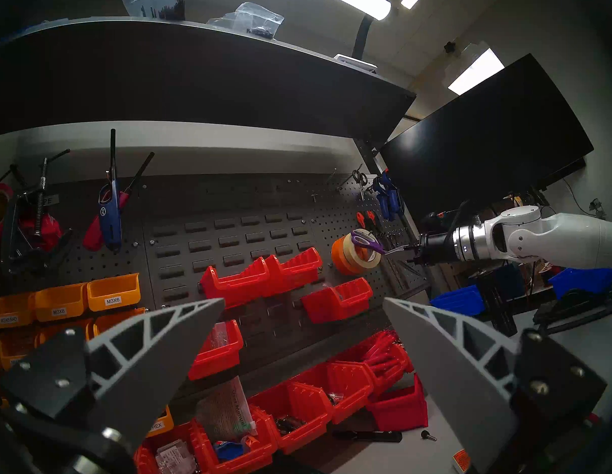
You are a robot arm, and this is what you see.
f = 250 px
What is the depth value of the point at [512, 54]?
=> Approximately 173.3 cm.
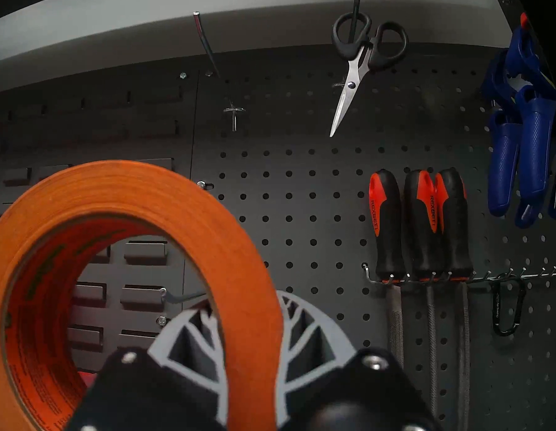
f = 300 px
What is the depth value of the bare metal hook located at [179, 296]?
=> Approximately 31.5 cm.
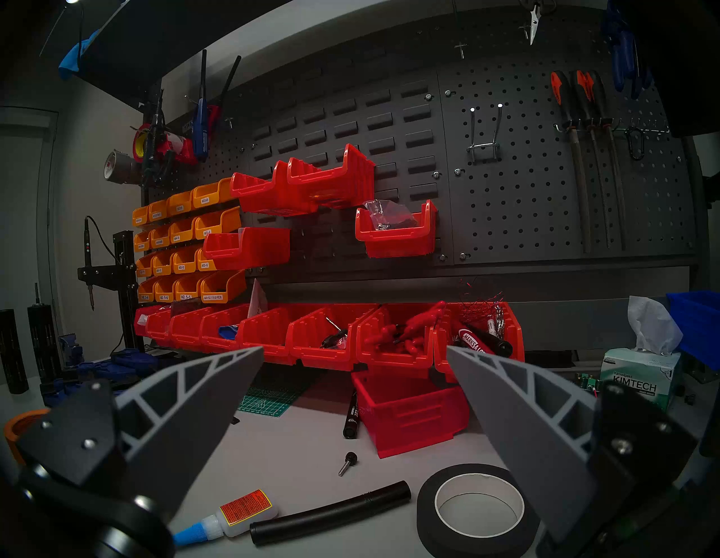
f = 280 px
What is the depth value of the bare double hook located at [492, 144]?
=> Approximately 44.5 cm.
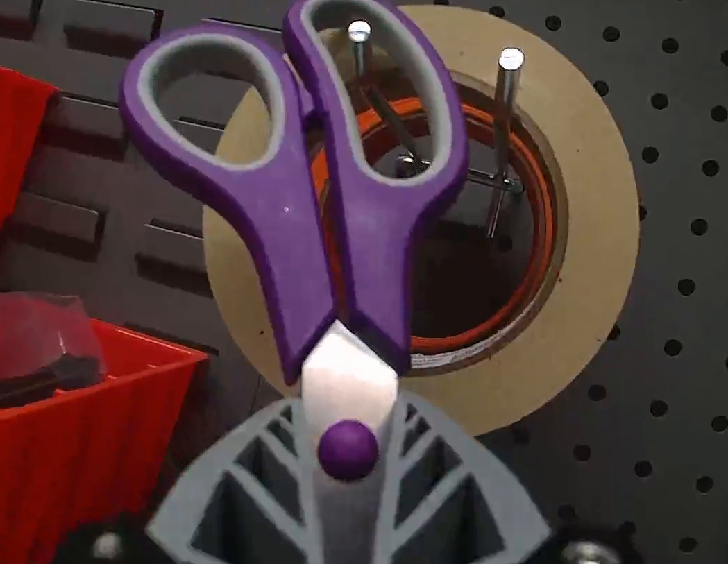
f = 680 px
What is the depth value of the cream tape roll located at [575, 237]?
=> Approximately 16.7 cm.
